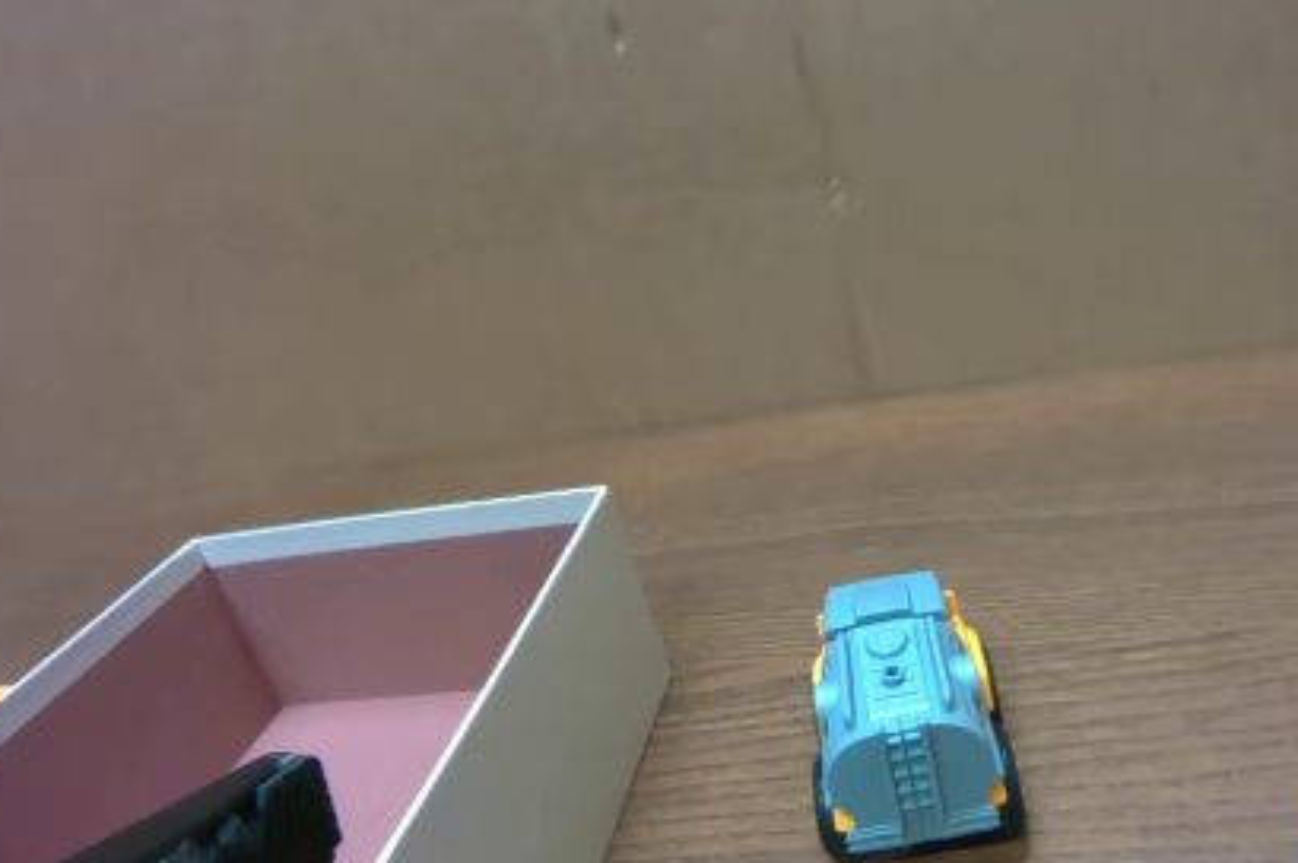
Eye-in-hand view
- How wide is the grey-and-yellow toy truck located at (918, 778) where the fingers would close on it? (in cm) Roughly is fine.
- Around 5 centimetres, I'd say.
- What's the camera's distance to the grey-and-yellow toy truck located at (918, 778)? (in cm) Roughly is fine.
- Around 29 centimetres.
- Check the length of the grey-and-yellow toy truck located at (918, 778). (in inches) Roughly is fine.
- That's around 3 inches.
